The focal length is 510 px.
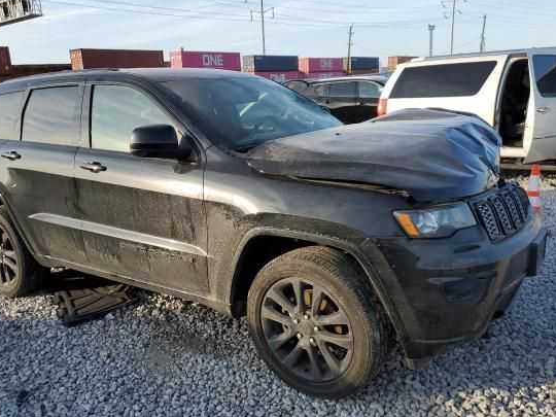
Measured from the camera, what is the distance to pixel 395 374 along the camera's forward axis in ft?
9.78

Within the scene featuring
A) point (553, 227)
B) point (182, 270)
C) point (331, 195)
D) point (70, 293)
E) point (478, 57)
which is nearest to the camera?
point (331, 195)

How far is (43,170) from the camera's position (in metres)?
3.66

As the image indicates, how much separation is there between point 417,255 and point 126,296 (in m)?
2.62

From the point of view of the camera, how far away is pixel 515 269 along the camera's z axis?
2625 mm

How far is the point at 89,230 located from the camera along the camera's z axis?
11.4 feet

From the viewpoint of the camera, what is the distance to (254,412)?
8.86 ft

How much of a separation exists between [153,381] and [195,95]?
5.89 feet

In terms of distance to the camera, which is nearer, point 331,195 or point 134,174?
point 331,195

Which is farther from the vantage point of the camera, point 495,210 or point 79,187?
point 79,187

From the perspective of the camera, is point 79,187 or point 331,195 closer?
point 331,195

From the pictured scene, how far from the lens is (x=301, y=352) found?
2817 mm

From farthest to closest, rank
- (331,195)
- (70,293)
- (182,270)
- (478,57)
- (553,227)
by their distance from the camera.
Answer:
1. (478,57)
2. (553,227)
3. (70,293)
4. (182,270)
5. (331,195)

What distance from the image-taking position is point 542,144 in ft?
23.9

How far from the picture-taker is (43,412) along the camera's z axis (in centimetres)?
277

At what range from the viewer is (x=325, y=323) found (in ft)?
8.74

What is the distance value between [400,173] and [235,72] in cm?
205

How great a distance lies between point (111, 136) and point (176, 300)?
55.4 inches

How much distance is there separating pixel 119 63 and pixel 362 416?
41501 millimetres

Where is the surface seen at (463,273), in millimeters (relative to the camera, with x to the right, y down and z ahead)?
(856, 299, 2384)

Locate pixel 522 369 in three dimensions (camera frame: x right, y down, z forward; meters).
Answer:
(1.40, 0.92, 2.95)

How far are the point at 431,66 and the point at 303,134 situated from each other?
225 inches

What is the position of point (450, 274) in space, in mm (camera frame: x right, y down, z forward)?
(791, 303, 2372)
